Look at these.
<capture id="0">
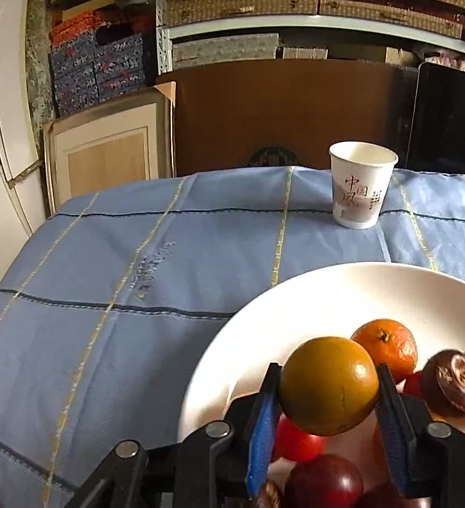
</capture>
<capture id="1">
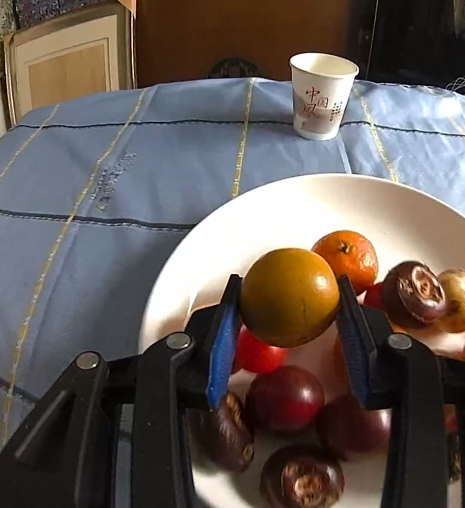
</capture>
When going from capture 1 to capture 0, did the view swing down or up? up
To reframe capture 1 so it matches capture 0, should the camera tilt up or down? up
